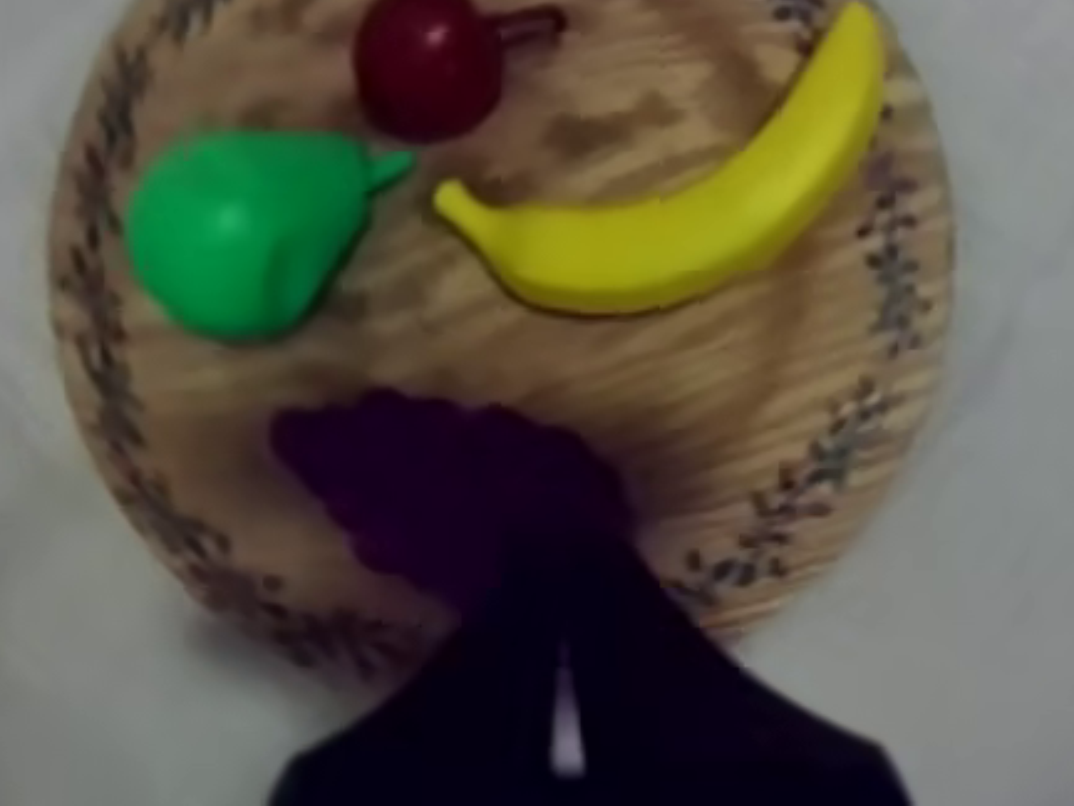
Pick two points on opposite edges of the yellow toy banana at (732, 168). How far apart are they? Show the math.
True size ≈ 13.4 cm
Edge pixels: (496, 272), (882, 102)
Size in pixels = √((882 − 496)² + (272 − 102)²) = 422 px
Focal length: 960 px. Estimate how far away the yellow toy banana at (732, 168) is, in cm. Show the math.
Distance from the camera = focal length × true size / size in pixels = 960 × 13.4 / 422 = 30.5 cm
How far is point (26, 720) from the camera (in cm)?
34.5
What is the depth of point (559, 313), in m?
0.325
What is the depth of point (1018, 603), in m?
0.314
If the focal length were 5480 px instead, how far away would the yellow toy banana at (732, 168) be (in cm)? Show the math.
Distance from the camera = focal length × true size / size in pixels = 5480 × 13.4 / 422 = 174.0 cm
